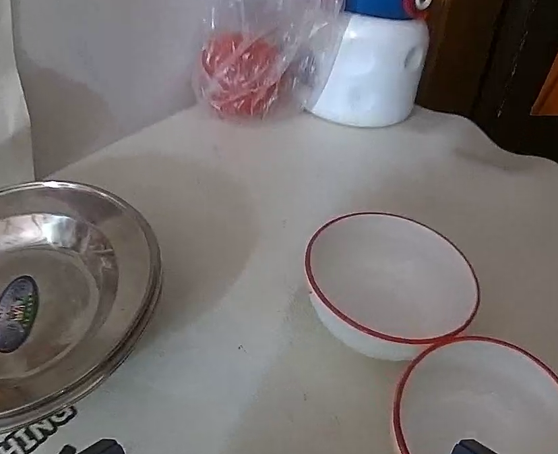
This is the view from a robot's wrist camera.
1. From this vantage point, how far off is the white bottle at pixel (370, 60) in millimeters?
386 mm
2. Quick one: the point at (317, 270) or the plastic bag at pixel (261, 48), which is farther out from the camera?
the plastic bag at pixel (261, 48)
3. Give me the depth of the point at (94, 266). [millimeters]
253 mm
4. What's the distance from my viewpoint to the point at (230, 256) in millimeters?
294 mm
